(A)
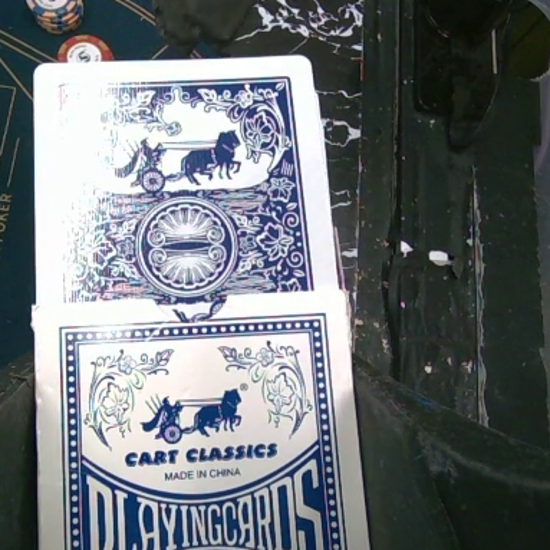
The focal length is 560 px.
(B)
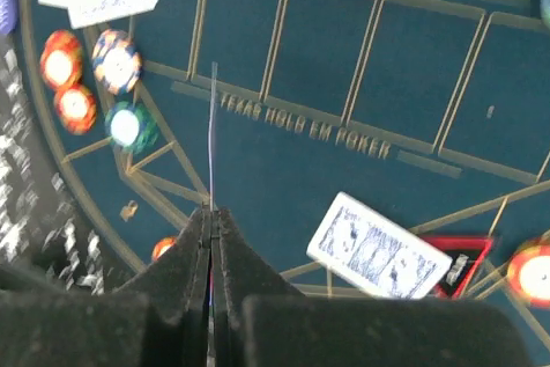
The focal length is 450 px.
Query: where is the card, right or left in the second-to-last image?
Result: Left.
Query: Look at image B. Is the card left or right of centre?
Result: Right.
